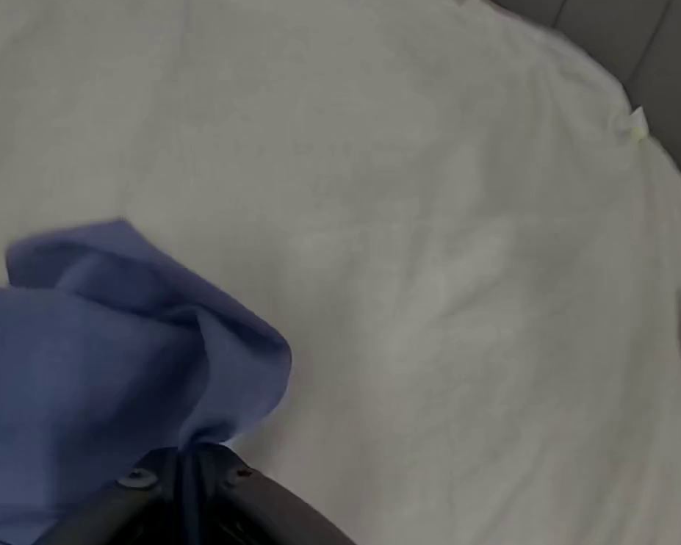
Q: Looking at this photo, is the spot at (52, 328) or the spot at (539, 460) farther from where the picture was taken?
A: The spot at (539, 460)
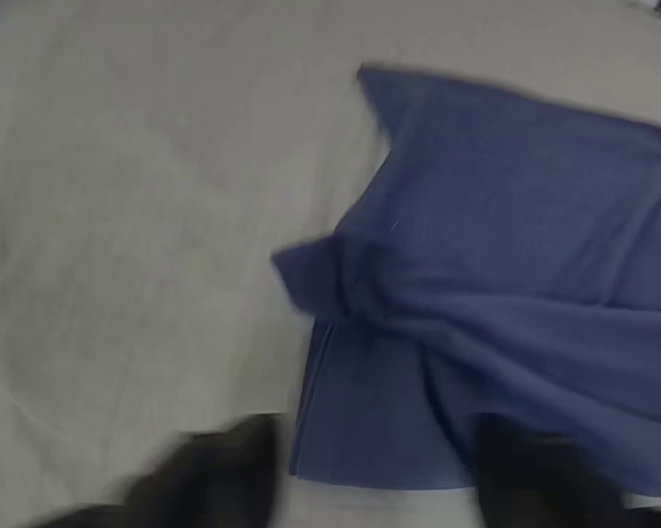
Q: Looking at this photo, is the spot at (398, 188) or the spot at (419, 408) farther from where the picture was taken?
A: The spot at (398, 188)
